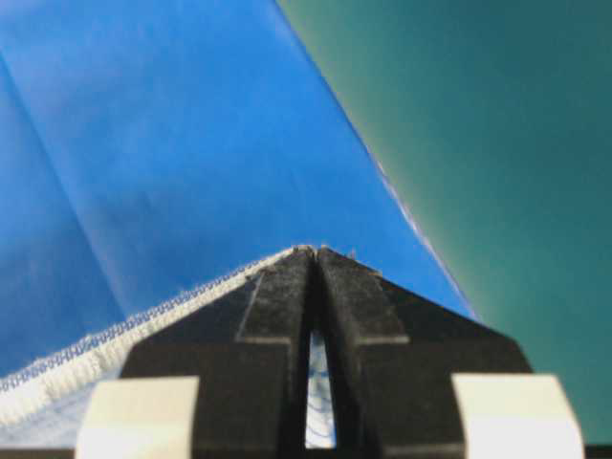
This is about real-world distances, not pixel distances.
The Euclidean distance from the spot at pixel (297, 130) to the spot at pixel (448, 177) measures 0.095 metres.
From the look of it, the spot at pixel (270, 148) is 0.372 metres from the camera.
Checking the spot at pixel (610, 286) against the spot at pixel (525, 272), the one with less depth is the spot at pixel (610, 286).
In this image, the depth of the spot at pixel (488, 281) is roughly 0.343 metres.
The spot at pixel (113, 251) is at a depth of 0.333 metres.
